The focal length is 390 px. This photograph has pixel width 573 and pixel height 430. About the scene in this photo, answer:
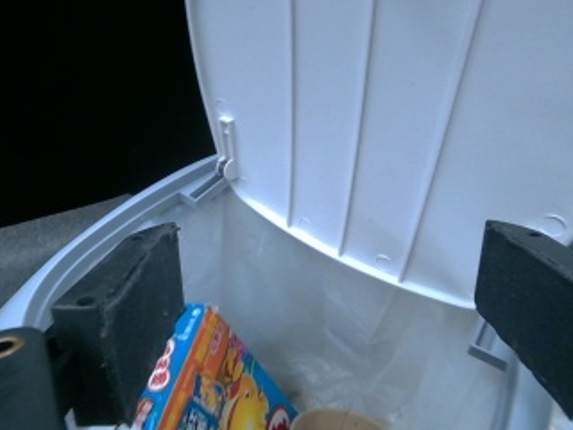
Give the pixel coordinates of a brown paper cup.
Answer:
(337, 420)

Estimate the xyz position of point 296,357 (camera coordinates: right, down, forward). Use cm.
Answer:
(0.8, 10.9, 29.8)

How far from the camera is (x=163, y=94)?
49.88 inches

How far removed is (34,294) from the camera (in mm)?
154

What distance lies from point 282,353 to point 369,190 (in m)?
0.180

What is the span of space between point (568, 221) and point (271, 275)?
0.584 ft

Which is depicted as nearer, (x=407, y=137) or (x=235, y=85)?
(x=407, y=137)

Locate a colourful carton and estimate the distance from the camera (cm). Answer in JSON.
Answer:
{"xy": [215, 377], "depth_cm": 20.8}

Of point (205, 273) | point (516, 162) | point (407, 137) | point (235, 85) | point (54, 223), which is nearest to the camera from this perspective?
point (516, 162)

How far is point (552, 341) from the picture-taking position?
6.6 cm

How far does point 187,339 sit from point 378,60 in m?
0.158

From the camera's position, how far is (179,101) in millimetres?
1305

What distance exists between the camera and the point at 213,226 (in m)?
0.229

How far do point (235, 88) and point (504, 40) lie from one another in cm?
11.4

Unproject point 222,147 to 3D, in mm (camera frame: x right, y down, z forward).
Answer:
(-34, -36, 209)

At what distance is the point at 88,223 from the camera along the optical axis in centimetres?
146.2

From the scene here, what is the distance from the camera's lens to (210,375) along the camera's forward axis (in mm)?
204

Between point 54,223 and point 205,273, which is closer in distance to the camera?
point 205,273

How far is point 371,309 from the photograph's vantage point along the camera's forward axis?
24.1 centimetres
